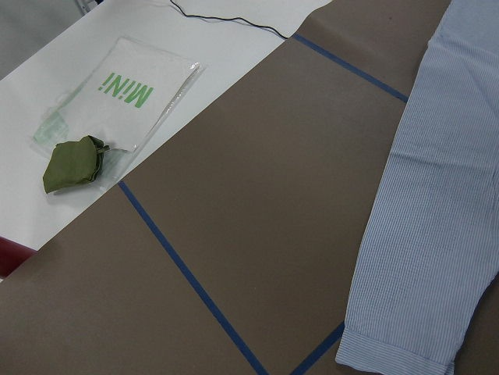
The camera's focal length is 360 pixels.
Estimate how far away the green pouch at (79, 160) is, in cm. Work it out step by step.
True size ~ 12.2 cm
Edges: (46, 169), (103, 155)
Size in pixels = sqrt((103 - 46)**2 + (169 - 155)**2) = 59 px
Distance from the camera = focal length * true size / size in pixels = 360 * 12.2 / 59 = 74.4 cm
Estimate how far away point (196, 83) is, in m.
0.812
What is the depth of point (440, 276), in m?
0.415
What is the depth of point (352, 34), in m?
0.615
